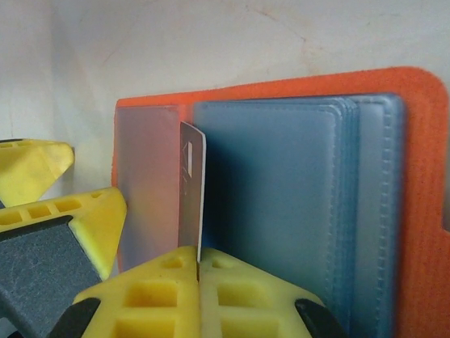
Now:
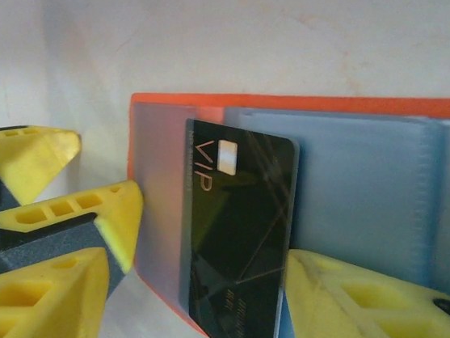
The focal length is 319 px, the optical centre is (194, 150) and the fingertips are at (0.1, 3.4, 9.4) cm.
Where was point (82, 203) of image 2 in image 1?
[60, 206]
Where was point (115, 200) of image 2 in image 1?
[94, 205]
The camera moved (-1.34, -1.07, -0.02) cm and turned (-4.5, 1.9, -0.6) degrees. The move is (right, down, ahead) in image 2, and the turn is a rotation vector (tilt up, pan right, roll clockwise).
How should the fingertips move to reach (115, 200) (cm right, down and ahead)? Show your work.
In image 1: (94, 205)
Lens distortion: small
With the camera's turn undone = (94, 205) rotated by (4.5, -1.9, 0.6) degrees = (83, 179)
Shift in x = 83 − 115 = -32 px
Pixels from centre = 83 − 194 = -111 px
Depth = (focal length × move right − pixels from centre × move ahead) ÷ shift = (319 × (-1.34) − (-111) × (-0.02)) ÷ (-32) = (-427.46 − 2.22) ÷ (-32) = -429.68 ÷ (-32) = 13.4 cm
Right of the camera = (x − centre x) × depth ÷ focal length = (115 − 194) × 13.4 ÷ 319 = -3.3 cm
Down from the camera = (y − centre y) × depth ÷ focal length = (200 − 150) × 13.4 ÷ 319 = 2.1 cm
Offset = (right, down, depth) − fingertips = (-3.3, 2.1, 13.4) − (0.1, 3.4, 9.4) = (-3.4, -1.3, 4.0) cm
Between the fingers? no
